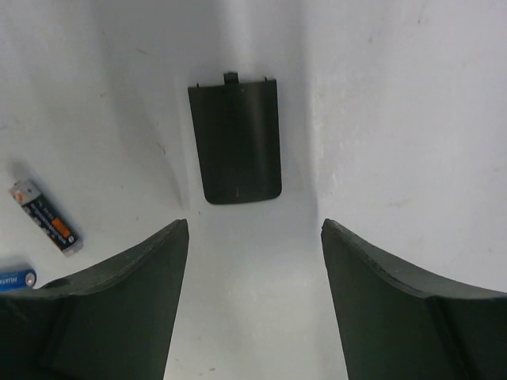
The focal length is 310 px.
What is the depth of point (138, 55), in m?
0.128
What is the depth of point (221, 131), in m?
0.138
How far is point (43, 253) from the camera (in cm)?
16.4
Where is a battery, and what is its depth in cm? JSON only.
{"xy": [36, 205], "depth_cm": 14.5}
